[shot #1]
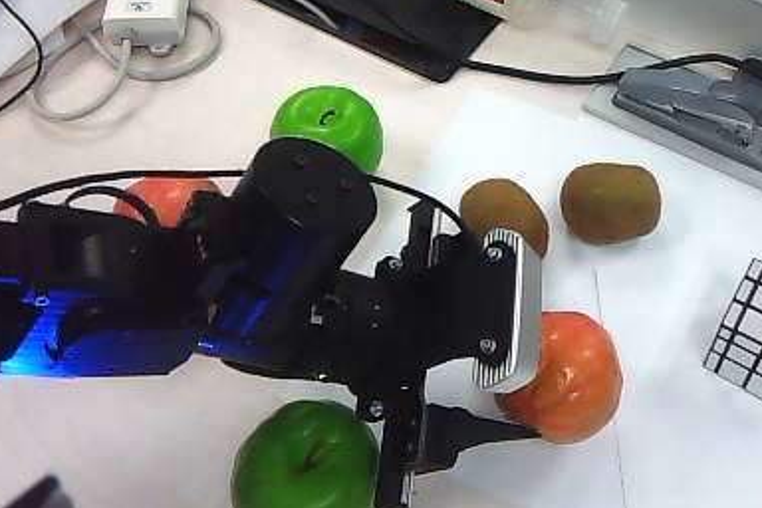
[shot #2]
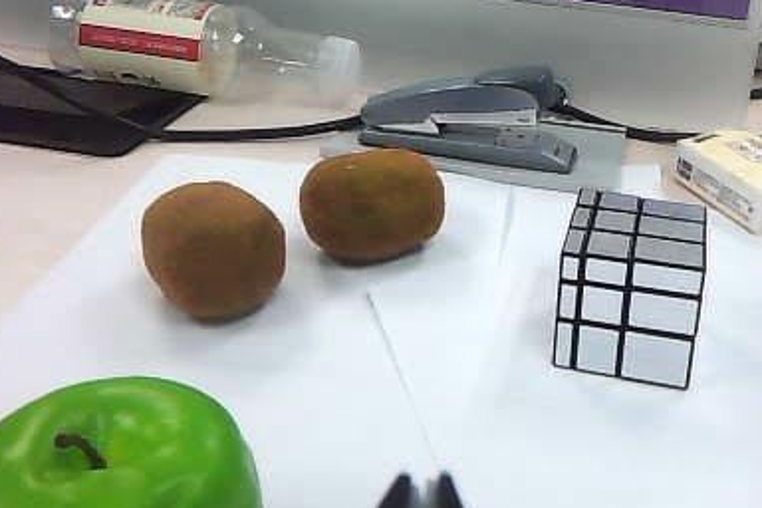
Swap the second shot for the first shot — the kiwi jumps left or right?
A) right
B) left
A)
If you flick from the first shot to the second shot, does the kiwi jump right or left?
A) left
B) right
A)
